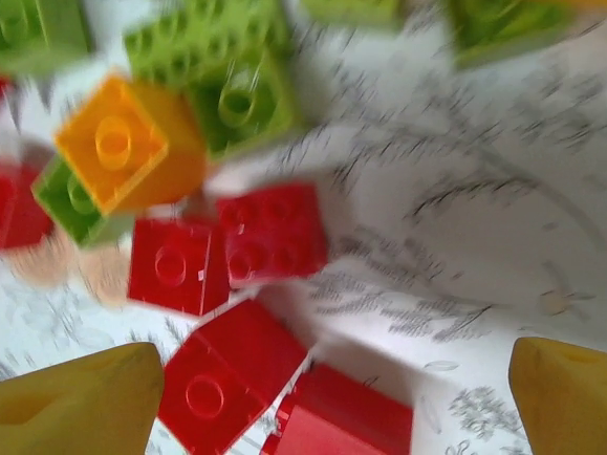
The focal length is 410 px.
the green brick at (59, 192) above/below tool axis (wrist cam): up 1.0 cm
the green brick at (59, 192) side relative to gripper (left/right): left
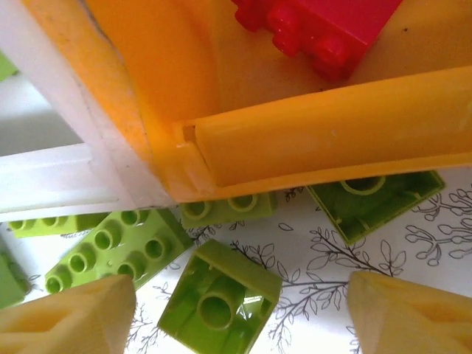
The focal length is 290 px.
the orange rectangular plastic bin at (240, 117) above/below tool axis (wrist cam): up 5.6 cm
the small red plastic brick at (335, 31) side relative to gripper (left/right): right
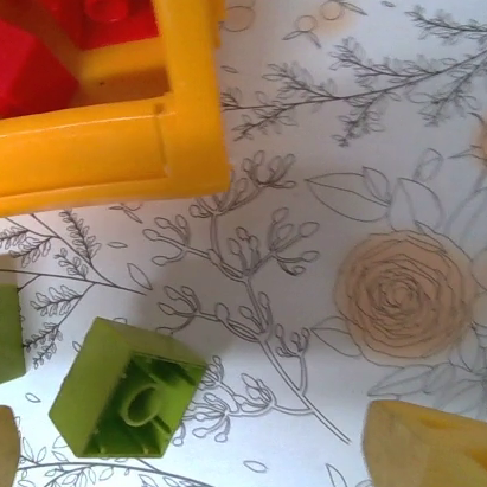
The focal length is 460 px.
the green brick at (130, 382) side relative to gripper (left/right): left
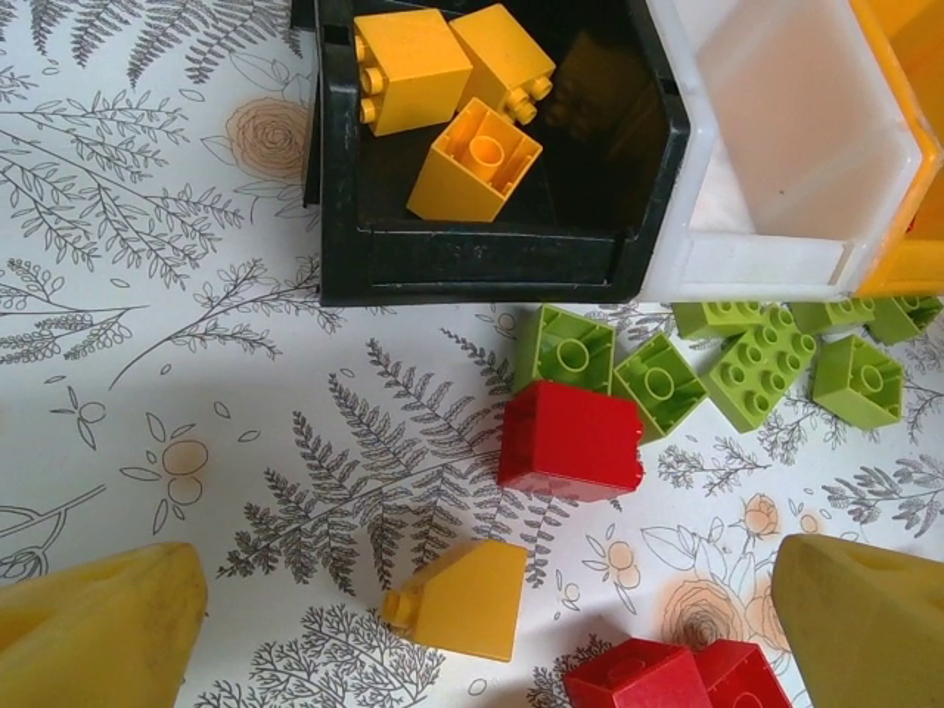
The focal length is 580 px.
the red block at (571, 438) side relative to gripper (left/right): right
